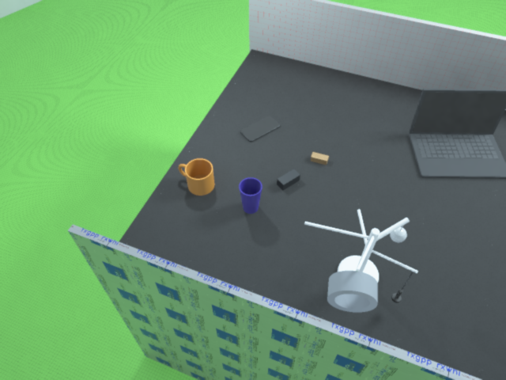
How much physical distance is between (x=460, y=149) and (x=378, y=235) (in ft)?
2.227

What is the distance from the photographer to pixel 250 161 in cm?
150.3

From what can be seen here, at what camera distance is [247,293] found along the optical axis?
0.970 m

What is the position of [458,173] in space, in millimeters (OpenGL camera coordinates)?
(687, 54, -1456)

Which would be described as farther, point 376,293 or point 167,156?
point 167,156

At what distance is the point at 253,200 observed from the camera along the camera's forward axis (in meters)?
1.304

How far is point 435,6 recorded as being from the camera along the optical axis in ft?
11.741

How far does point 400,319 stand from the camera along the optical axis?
3.805 feet

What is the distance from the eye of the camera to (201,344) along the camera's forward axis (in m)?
1.378

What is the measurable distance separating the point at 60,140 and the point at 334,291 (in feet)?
7.294

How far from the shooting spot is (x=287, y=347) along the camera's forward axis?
109.3cm

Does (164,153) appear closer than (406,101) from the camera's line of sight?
No

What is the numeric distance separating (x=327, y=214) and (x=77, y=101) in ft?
7.007

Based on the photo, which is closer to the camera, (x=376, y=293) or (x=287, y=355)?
(x=376, y=293)

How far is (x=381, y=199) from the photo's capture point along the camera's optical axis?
55.33 inches

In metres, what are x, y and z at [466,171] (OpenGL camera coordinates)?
(0.716, 0.062, -1.462)

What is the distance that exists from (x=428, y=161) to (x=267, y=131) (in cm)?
56.8
